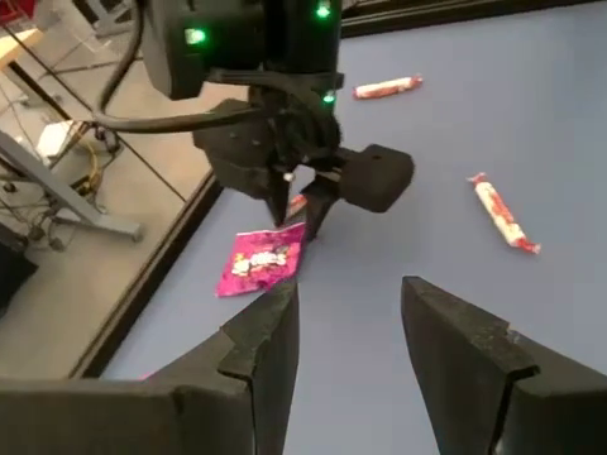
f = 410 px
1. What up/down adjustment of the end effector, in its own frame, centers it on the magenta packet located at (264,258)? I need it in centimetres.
In the end effector's frame, the vertical correction needed to align with the magenta packet located at (264,258) is 9.8 cm down.
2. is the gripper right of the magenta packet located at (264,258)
Yep
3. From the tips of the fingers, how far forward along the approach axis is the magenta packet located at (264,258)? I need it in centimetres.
The approach-axis offset between the TCP and the magenta packet located at (264,258) is 25.3 cm.
